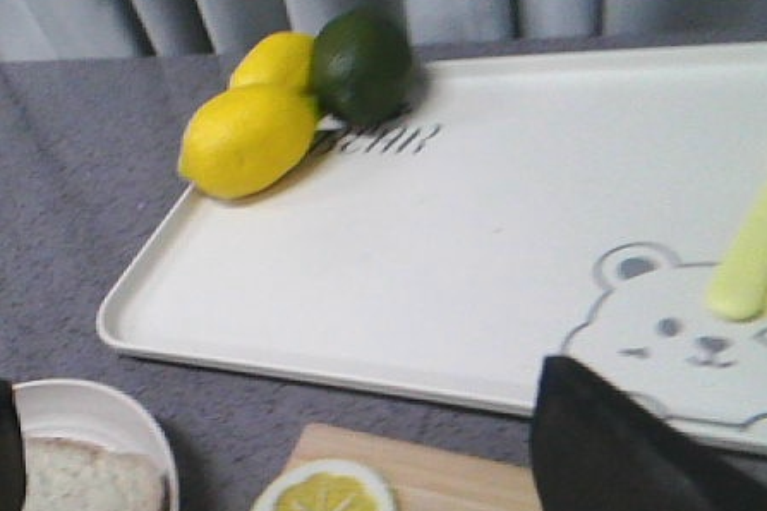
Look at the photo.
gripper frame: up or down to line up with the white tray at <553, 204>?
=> Down.
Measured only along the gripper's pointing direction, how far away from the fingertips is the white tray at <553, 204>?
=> Approximately 0.326 metres.
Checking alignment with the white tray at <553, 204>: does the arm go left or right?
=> Right.
